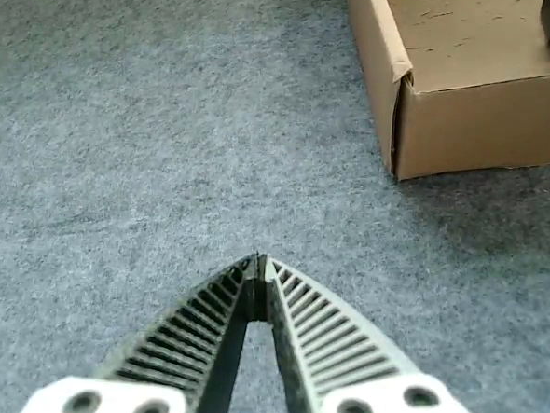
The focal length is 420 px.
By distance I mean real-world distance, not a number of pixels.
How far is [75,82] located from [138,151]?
0.277 feet

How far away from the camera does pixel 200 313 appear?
0.102 metres

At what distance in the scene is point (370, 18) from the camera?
0.171 meters

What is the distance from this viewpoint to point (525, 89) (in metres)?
0.139

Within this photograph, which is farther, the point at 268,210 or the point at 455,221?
the point at 268,210

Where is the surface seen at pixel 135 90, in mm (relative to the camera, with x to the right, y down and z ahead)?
(-85, -71, 259)

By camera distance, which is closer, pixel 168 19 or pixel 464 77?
pixel 464 77

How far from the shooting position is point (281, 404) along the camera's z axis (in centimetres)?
15.7

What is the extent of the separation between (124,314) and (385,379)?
0.140m

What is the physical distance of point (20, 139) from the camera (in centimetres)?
25.8

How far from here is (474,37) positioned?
0.727 ft

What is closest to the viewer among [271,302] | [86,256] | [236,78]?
[271,302]

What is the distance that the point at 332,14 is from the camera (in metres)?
0.259

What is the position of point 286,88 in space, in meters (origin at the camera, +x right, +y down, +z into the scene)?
(0.007, -0.066, 0.236)

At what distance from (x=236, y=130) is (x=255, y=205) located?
49mm

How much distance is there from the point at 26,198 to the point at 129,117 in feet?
0.232

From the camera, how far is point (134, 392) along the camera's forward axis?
0.243 feet

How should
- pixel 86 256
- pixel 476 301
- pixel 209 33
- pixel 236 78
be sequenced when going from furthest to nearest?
pixel 209 33 → pixel 236 78 → pixel 86 256 → pixel 476 301

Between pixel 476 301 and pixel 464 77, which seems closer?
pixel 476 301

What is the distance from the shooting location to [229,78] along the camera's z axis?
0.814ft

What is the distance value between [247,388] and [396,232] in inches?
3.45

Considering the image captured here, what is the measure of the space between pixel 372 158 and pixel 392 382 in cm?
13.9

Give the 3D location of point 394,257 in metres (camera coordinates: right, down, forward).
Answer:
(0.050, 0.021, 0.176)
